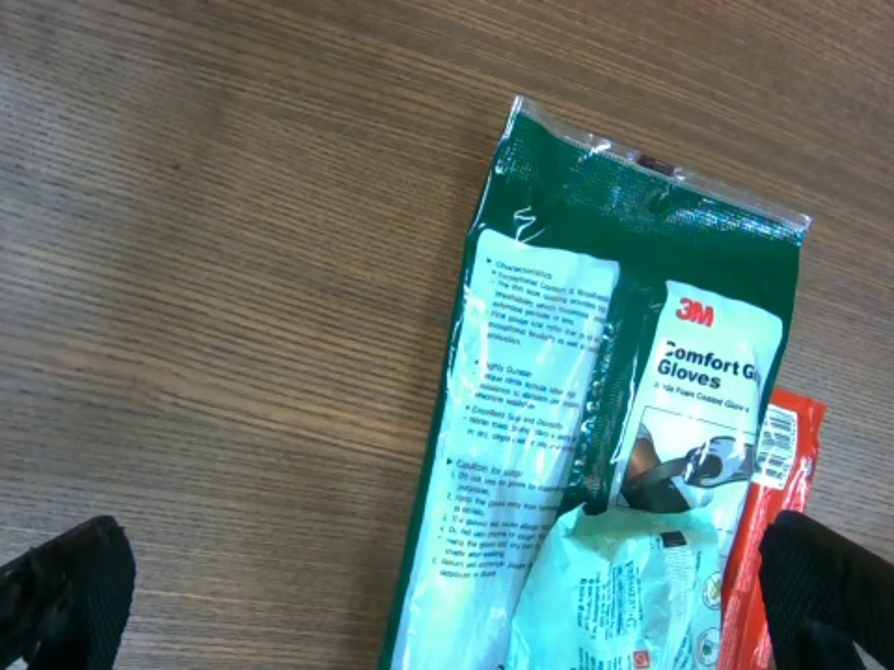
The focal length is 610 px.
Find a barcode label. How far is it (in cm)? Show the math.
Pixel: (779, 427)
Edges: (769, 487), (784, 410)
Apparent span = sqrt((784 - 769)^2 + (487 - 410)^2) = 78 px
Physical span ≈ 3.1 cm
Distance from the camera = focal length * physical span / apparent span = 610 * 3.1 / 78 = 24.2 cm
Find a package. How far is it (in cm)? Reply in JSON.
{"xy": [630, 261], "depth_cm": 21.3}
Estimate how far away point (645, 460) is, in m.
0.219
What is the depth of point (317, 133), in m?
0.198
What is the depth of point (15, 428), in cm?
17.6
